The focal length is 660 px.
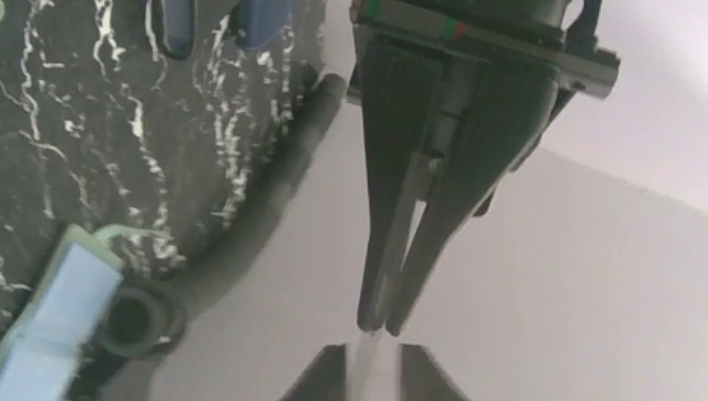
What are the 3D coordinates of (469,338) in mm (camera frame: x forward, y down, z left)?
(797, 171, -144)

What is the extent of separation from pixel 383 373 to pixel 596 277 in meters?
0.320

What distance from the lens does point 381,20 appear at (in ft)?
0.625

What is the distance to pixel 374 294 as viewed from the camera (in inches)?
6.92

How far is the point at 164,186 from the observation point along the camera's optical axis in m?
0.571

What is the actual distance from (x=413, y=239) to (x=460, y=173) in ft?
0.073

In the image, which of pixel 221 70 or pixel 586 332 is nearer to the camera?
pixel 221 70

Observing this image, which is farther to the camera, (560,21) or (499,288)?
(499,288)

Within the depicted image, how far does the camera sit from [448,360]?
0.779 m

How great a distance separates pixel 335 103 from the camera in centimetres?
93.8

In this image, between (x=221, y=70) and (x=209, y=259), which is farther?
(x=209, y=259)

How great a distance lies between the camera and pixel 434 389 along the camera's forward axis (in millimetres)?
106

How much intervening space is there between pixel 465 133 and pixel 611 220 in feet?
2.616

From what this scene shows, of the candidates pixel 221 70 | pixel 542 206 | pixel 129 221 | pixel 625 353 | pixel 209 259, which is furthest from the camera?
pixel 542 206

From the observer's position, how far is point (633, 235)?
2.938 feet

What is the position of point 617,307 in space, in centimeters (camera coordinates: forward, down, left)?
(83.6, 14.1, -34.7)

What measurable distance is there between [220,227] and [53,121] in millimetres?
392

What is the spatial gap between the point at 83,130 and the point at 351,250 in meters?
0.474

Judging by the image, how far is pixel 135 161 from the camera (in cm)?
50.0

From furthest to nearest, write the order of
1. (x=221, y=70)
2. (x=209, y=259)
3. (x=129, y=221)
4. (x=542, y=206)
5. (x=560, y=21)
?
(x=542, y=206), (x=209, y=259), (x=221, y=70), (x=129, y=221), (x=560, y=21)

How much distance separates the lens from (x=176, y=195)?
1.979ft

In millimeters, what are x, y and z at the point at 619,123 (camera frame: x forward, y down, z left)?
(859, -100, -348)

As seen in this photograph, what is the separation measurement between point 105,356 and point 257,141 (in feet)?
1.041
